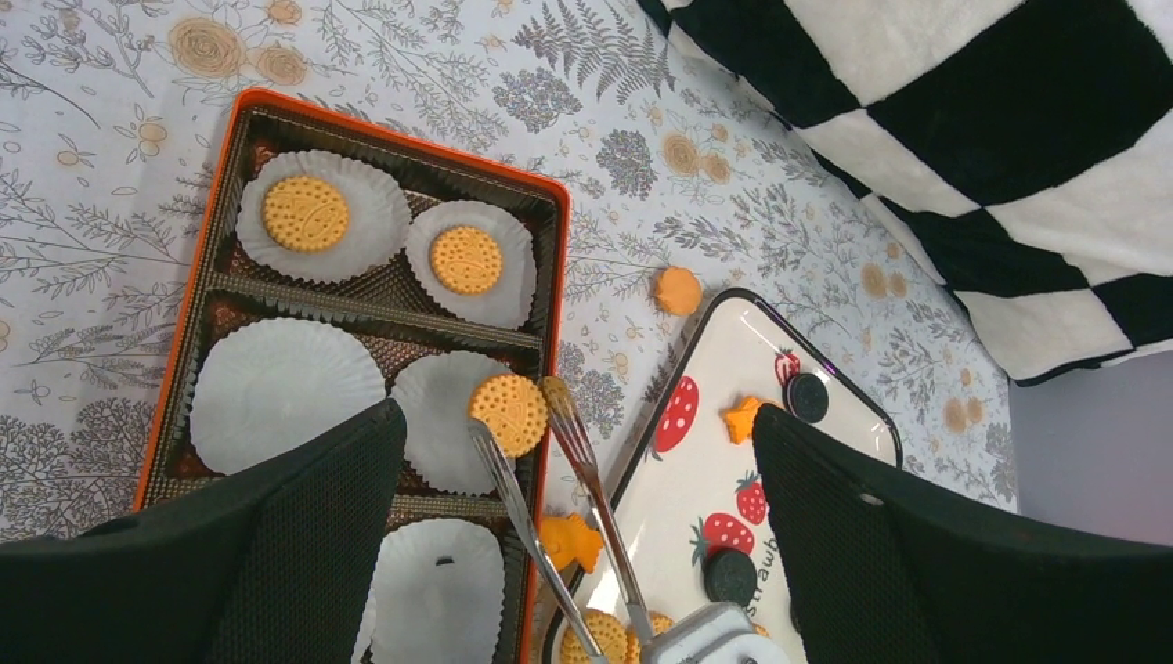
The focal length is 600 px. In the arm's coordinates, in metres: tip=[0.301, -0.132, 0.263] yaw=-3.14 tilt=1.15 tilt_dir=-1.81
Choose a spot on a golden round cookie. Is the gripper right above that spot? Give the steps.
Golden round cookie: at (506, 412)
Spot straight below the gripper: (390, 447)
Error right in the image ≈ 0.048 m
Error up in the image ≈ 0.017 m
Image right, in the arm's axes = (cos(yaw), sin(yaw)) = (cos(-3.14), sin(-3.14)) = (-1.000, -0.002)
Image up, in the arm's axes = (-sin(yaw), cos(yaw)) = (0.002, -1.000)
Move = error right × image right + error up × image up = 0.048 × (-1.000, -0.002) + 0.017 × (0.002, -1.000) = (-0.048, -0.017) m
New position = tip + move = (0.301, -0.132) + (-0.048, -0.017) = (0.253, -0.149) m
Distance to move = √((-0.048)² + (-0.017)²) = 0.051 m
Lined up (within 0.02 m)? 0.051 ≥ 0.02, so no
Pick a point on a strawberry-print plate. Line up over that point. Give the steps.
Strawberry-print plate: at (719, 471)
Spot straight below the gripper: (390, 447)
Error right in the image ≈ 0.261 m
Error up in the image ≈ -0.014 m
Image right, in the arm's axes = (cos(yaw), sin(yaw)) = (cos(-3.14), sin(-3.14)) = (-1.000, -0.002)
Image up, in the arm's axes = (-sin(yaw), cos(yaw)) = (0.002, -1.000)
Move = error right × image right + error up × image up = 0.261 × (-1.000, -0.002) + (-0.014) × (0.002, -1.000) = (-0.261, 0.013) m
New position = tip + move = (0.301, -0.132) + (-0.261, 0.013) = (0.040, -0.119) m
Distance to move = √((-0.261)² + 0.013²) = 0.261 m
Lined up before moving (within 0.02 m)? 0.261 ≥ 0.02, so no
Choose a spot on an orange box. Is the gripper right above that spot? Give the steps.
Orange box: at (556, 277)
Spot straight below the gripper: (390, 447)
Error right in the image ≈ 0.087 m
Error up in the image ≈ 0.109 m
Image right, in the arm's axes = (cos(yaw), sin(yaw)) = (cos(-3.14), sin(-3.14)) = (-1.000, -0.002)
Image up, in the arm's axes = (-sin(yaw), cos(yaw)) = (0.002, -1.000)
Move = error right × image right + error up × image up = 0.087 × (-1.000, -0.002) + 0.109 × (0.002, -1.000) = (-0.087, -0.109) m
New position = tip + move = (0.301, -0.132) + (-0.087, -0.109) = (0.214, -0.241) m
Distance to move = √((-0.087)² + (-0.109)²) = 0.139 m
Lined up (within 0.02 m)? 0.139 ≥ 0.02, so no
